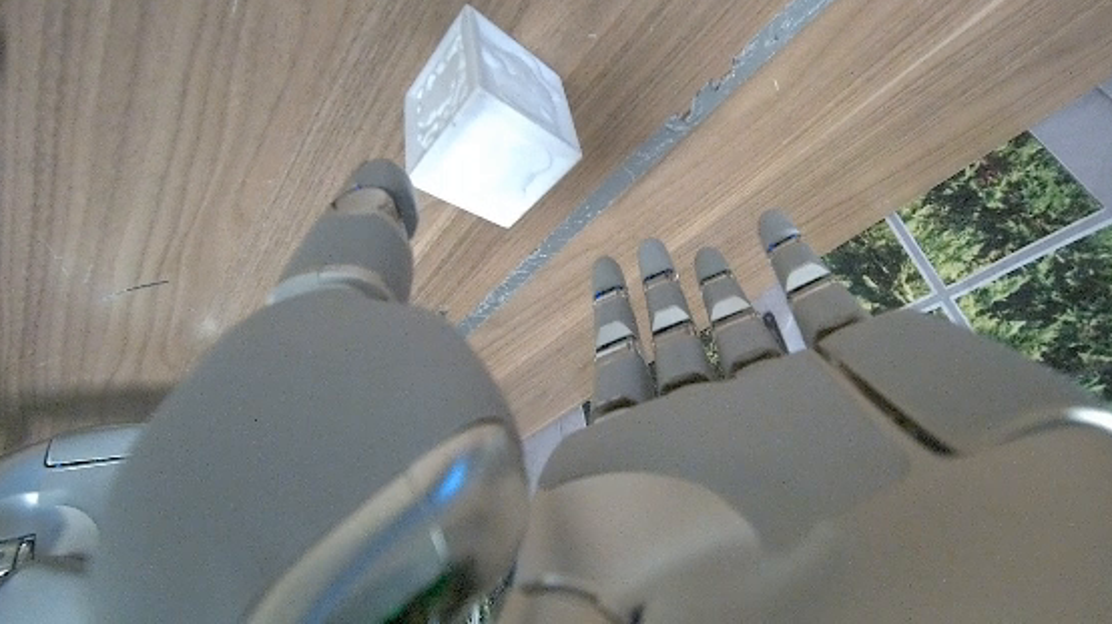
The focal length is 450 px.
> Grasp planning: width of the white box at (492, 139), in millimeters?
74 mm or so.
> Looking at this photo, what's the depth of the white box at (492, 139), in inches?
Somewhere near 7.1 in.
